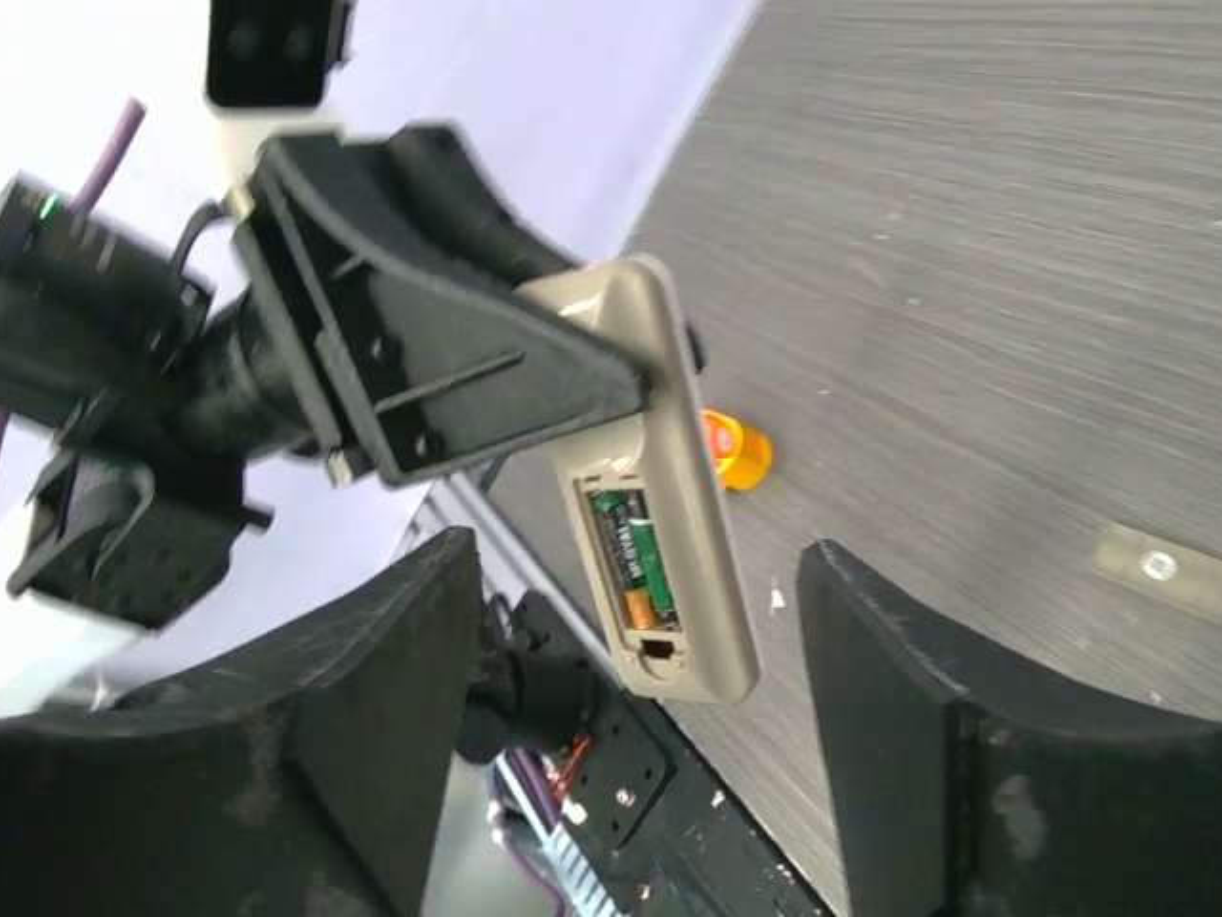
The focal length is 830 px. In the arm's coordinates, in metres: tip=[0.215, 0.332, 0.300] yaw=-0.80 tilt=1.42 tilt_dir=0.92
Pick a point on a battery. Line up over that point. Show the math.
Battery: at (627, 551)
Where the gripper would land: (1137, 739)
Gap right in the picture ≈ -0.058 m
Gap up in the picture ≈ 0.032 m
Picture right, in the arm's axes = (cos(yaw), sin(yaw)) = (cos(-0.80), sin(-0.80)) = (0.697, -0.717)
Picture up, in the arm's axes = (-sin(yaw), cos(yaw)) = (0.717, 0.697)
Move = gap right · picture right + gap up · picture up = -0.058 · (0.697, -0.717) + 0.032 · (0.717, 0.697) = (-0.017, 0.064) m
Goal = tip + move = (0.215, 0.332) + (-0.017, 0.064) = (0.198, 0.396) m
Length of the move = √((-0.017)² + 0.064²) = 0.066 m
Lined up before moving (within 0.02 m)? 0.066 ≥ 0.02, so no
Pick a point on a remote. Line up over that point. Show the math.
Remote: at (665, 409)
Where the gripper would land: (1137, 739)
Gap right in the picture ≈ -0.026 m
Gap up in the picture ≈ 0.056 m
Picture right, in the arm's axes = (cos(yaw), sin(yaw)) = (cos(-0.80), sin(-0.80)) = (0.697, -0.717)
Picture up, in the arm's axes = (-sin(yaw), cos(yaw)) = (0.717, 0.697)
Move = gap right · picture right + gap up · picture up = -0.026 · (0.697, -0.717) + 0.056 · (0.717, 0.697) = (0.022, 0.058) m
Goal = tip + move = (0.215, 0.332) + (0.022, 0.058) = (0.237, 0.390) m
Length of the move = √(0.022² + 0.058²) = 0.062 m
Lined up before moving (within 0.02 m)? 0.062 ≥ 0.02, so no
